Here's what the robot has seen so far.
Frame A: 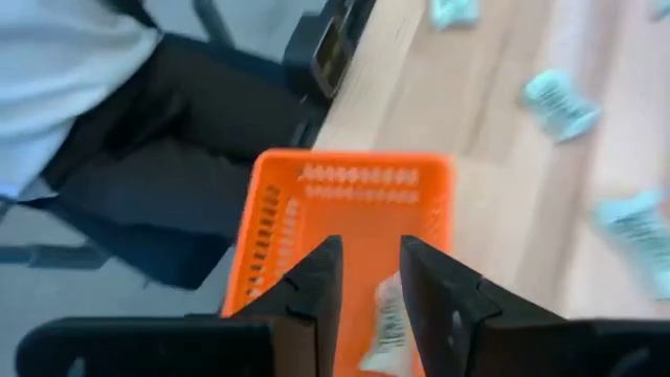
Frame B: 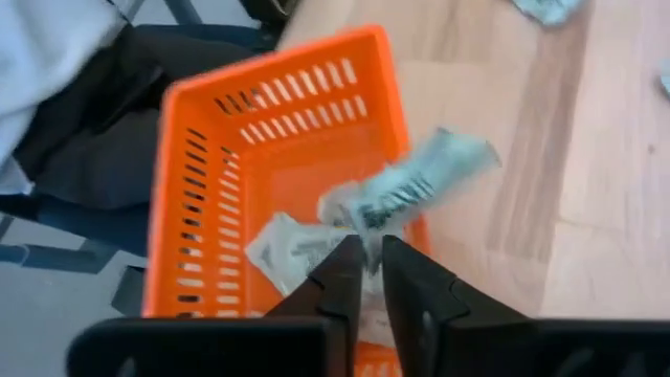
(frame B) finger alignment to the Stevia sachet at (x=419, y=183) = Right 1 inch, then up 1 inch.
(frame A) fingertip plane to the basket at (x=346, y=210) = 5 inches.
